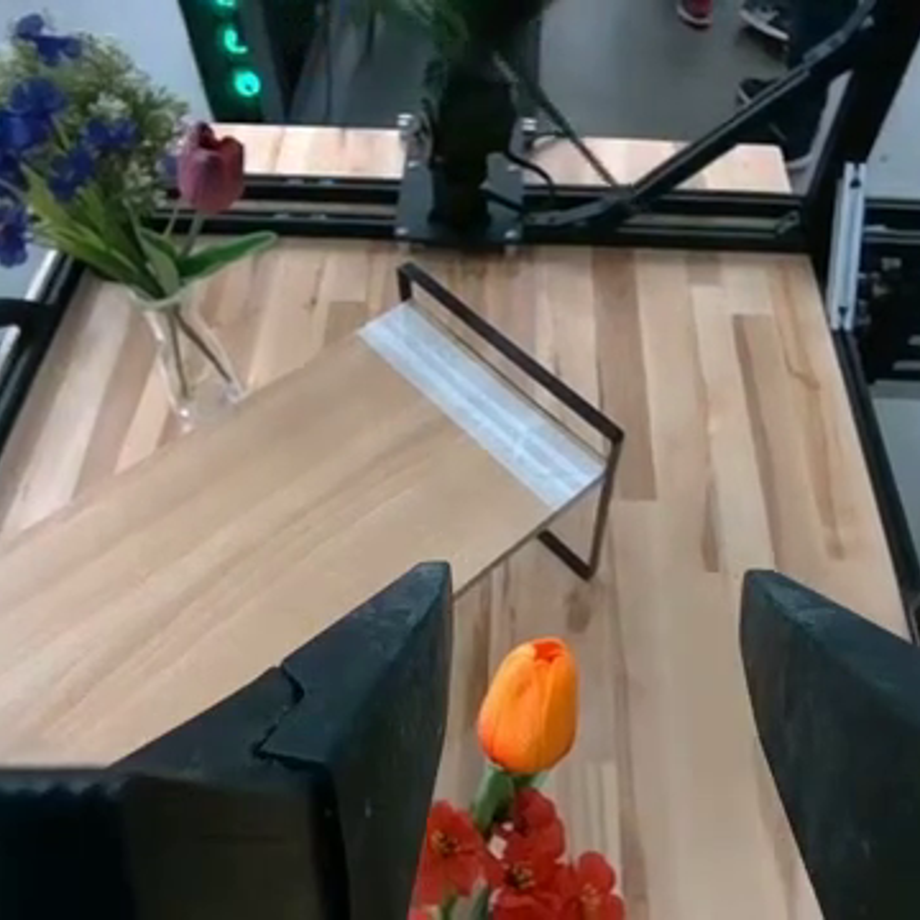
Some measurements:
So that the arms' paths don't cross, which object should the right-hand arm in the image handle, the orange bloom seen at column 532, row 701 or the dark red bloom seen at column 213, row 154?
the orange bloom
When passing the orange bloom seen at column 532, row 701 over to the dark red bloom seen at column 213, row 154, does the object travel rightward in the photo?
no
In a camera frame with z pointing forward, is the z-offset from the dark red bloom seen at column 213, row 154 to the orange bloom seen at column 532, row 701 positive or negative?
negative
